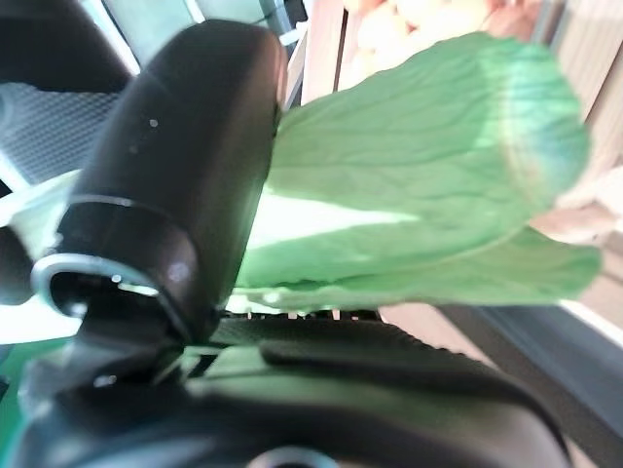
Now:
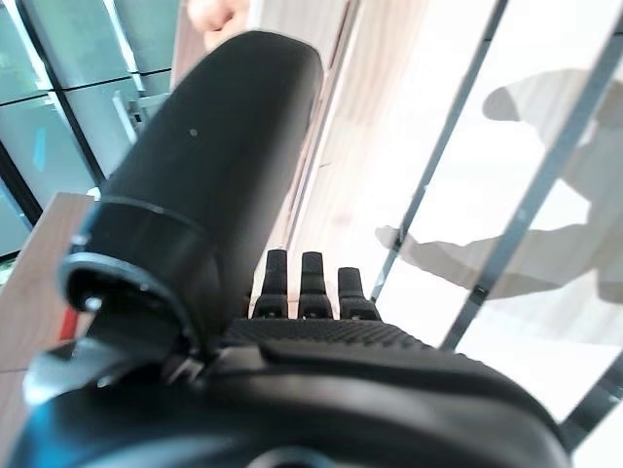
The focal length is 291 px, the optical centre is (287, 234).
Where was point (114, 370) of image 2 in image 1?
on the gripper
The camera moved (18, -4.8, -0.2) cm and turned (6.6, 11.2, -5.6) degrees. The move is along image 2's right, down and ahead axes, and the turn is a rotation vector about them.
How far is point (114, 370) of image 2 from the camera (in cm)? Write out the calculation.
Same point in image 1: it moves with the camera, so can't triangulate
Estimated depth ≈ 4.8 cm
